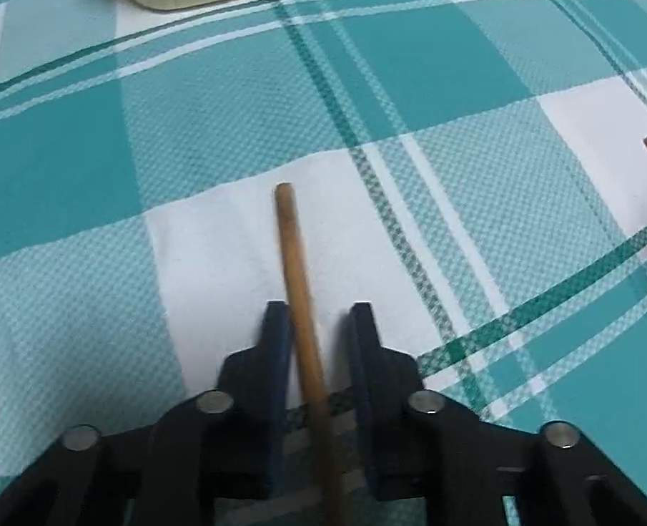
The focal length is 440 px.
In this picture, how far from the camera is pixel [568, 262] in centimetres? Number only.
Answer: 14.1
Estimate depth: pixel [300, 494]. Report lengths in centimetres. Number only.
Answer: 11.0
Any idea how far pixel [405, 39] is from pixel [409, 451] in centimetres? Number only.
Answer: 17.0
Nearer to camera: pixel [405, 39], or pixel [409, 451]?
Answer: pixel [409, 451]
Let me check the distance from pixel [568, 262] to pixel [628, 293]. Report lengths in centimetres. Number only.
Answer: 3.0
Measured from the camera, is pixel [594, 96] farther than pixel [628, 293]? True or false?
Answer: True
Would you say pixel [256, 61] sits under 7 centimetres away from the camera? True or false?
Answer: False
